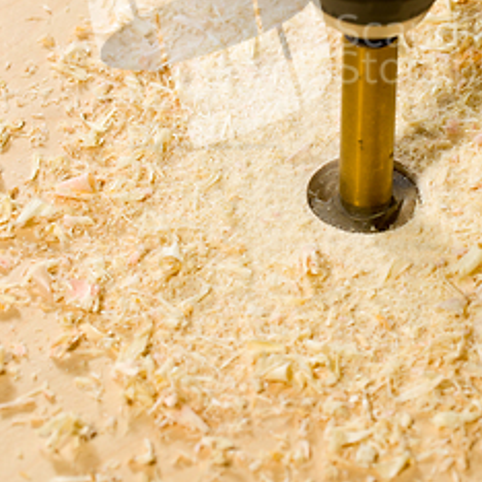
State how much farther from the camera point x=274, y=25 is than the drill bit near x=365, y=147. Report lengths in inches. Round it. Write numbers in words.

Three inches

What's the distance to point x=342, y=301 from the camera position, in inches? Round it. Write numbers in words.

Eighteen inches

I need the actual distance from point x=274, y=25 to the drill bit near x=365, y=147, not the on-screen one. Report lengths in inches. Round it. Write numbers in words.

Four inches

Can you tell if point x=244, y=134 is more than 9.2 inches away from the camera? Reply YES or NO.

YES

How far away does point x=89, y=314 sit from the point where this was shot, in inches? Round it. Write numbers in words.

Eighteen inches

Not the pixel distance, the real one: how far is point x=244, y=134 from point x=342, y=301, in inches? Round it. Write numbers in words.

Three inches

